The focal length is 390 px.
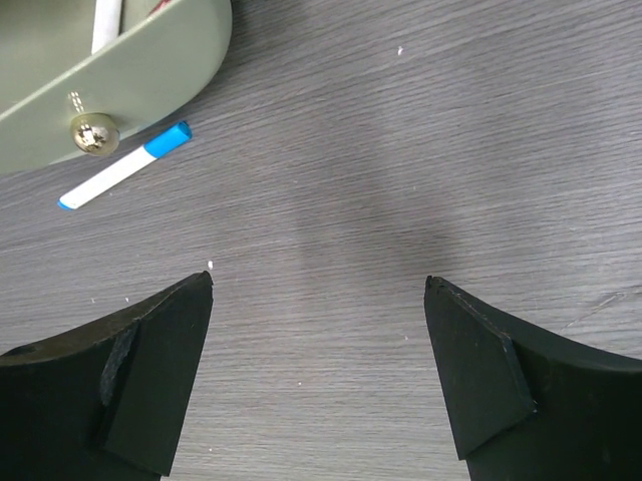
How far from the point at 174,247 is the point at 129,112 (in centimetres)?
9.4

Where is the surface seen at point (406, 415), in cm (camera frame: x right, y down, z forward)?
(4.9, 10.2, 22.8)

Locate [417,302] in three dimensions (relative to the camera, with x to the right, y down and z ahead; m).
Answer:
(0.053, 0.035, 0.218)

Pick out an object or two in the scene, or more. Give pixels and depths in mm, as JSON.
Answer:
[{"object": "blue-capped white marker", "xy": [120, 168], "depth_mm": 266}]

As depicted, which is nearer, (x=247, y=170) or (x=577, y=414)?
(x=577, y=414)

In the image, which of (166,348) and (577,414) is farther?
(166,348)

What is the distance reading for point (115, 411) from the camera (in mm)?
84

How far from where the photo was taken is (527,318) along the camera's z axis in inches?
7.89

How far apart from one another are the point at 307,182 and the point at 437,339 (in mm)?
128

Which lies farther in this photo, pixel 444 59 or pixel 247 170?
pixel 247 170

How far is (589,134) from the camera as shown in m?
0.183

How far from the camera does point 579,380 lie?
6.1cm

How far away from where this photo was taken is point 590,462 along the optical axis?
6.2 centimetres

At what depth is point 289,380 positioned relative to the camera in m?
0.251

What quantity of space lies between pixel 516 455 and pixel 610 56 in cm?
18.5

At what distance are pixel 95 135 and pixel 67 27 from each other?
0.341 feet

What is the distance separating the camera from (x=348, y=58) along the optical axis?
0.216 metres

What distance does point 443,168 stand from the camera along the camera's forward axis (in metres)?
0.206
